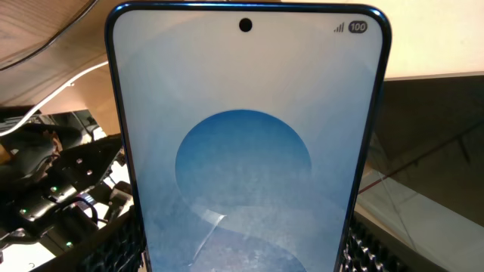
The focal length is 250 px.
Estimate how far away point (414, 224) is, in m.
1.493
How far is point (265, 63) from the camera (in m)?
0.067
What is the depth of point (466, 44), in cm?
36.6
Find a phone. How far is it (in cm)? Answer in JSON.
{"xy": [247, 78], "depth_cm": 6.9}
